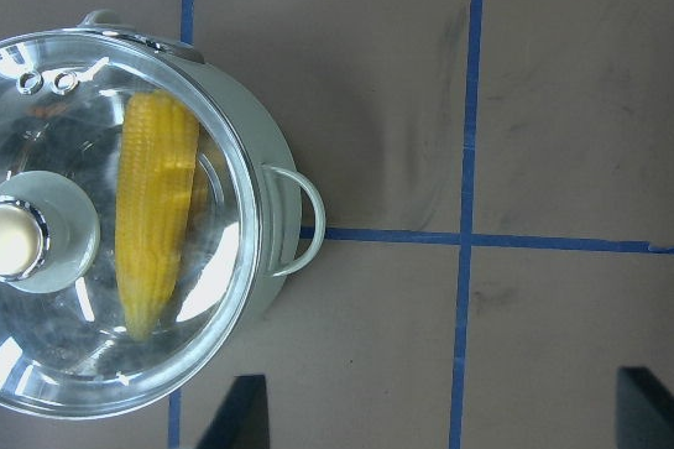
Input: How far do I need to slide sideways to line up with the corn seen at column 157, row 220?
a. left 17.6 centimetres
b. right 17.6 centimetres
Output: a. left 17.6 centimetres
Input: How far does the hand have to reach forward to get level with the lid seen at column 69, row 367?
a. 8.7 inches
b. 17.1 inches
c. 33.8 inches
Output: a. 8.7 inches
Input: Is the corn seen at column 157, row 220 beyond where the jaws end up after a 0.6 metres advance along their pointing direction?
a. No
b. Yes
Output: a. No
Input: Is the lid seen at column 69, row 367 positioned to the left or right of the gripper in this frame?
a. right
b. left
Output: b. left
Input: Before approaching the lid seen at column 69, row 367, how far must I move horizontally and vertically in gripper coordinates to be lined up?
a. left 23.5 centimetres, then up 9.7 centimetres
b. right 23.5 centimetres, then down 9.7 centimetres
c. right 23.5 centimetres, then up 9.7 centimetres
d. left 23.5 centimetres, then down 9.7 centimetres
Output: d. left 23.5 centimetres, then down 9.7 centimetres
